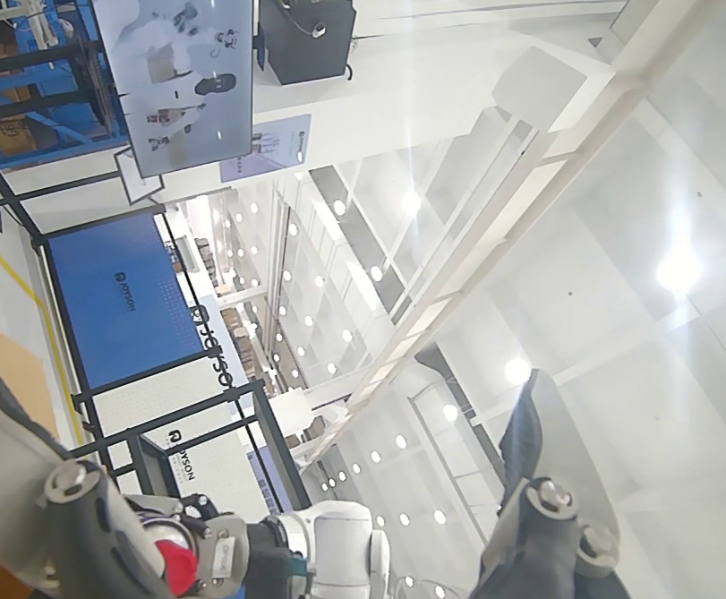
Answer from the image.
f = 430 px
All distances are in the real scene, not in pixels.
<question>Distance from the spot at x=315, y=89 to the spot at x=721, y=248? Round it.</question>
<answer>392 centimetres</answer>
<question>Say how far the spot at x=598, y=282 is from the spot at x=574, y=12. Round it.</question>
<answer>253 centimetres</answer>
<question>Looking at this photo, is the spot at x=660, y=294 farther from the camera than the spot at x=508, y=346? (Y/N)</question>
<answer>N</answer>
<question>Checking: how far is the spot at x=574, y=12 from my camera right now? Round it.</question>
<answer>410 centimetres</answer>
<question>what is distance of the spot at x=315, y=89 to the camera
Round it.</question>
<answer>366 centimetres</answer>
<question>If I'm looking through this camera, how far away is the spot at x=284, y=457? Round it.</question>
<answer>103 centimetres</answer>
<question>Depth estimate for the spot at x=721, y=248, please. Round it.</question>
<answer>418 centimetres</answer>
<question>How far from the camera would you say the spot at x=598, y=282 is? Round it.</question>
<answer>484 centimetres</answer>
